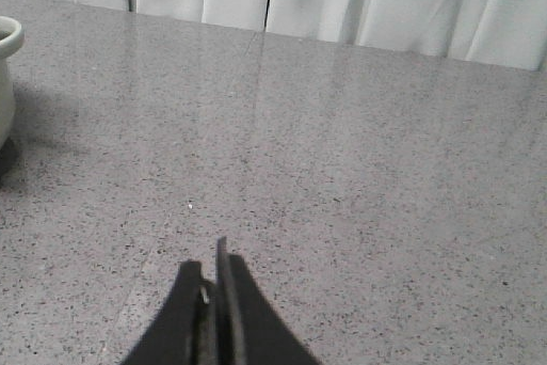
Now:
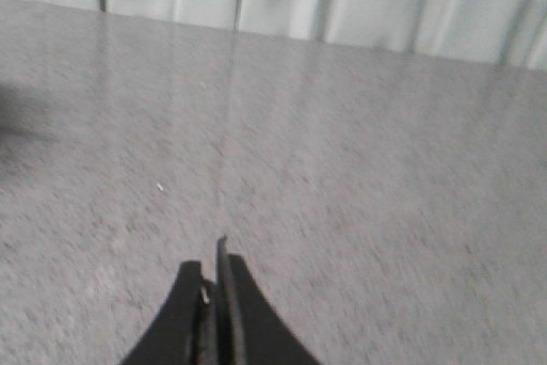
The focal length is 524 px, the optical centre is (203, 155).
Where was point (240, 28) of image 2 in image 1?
[269, 30]
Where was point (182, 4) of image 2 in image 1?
[210, 5]
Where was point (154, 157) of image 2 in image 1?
[183, 172]
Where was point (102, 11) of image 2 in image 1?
[130, 11]
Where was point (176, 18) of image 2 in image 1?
[204, 19]
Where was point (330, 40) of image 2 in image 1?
[361, 43]
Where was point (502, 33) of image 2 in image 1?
[541, 37]
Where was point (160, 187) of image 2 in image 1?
[189, 205]
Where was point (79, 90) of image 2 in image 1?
[108, 98]
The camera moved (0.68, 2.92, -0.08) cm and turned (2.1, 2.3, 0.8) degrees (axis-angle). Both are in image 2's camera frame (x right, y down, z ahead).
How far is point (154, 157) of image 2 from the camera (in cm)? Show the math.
In image 1: (183, 172)
Lens distortion: small
With the camera's turn undone = (183, 172) rotated by (-2.1, -2.3, -0.8) degrees = (162, 192)
Disparity in y = 192 - 157 = 35 px
Pixels from centre = 192 - 155 = 37 px
Depth = (focal length * move down - pixels from centre * move ahead) / disparity = (524 * 2.92 - 37 * (-0.08)) / 35 = (1530.08 - (-2.96)) / 35 = 1533.04 / 35 = 43.8 cm
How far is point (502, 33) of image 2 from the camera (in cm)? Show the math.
In image 1: (541, 37)
Lens distortion: small
With the camera's turn undone = (541, 37) rotated by (-2.1, -2.3, -0.8) degrees = (508, 55)
Disparity in y = 55 - 33 = 22 px
Pixels from centre = 55 - 155 = -100 px
Depth = (focal length * move down - pixels from centre * move ahead) / disparity = (524 * 2.92 - (-100) * (-0.08)) / 22 = (1530.08 - 8) / 22 = 1522.08 / 22 = 69.2 cm
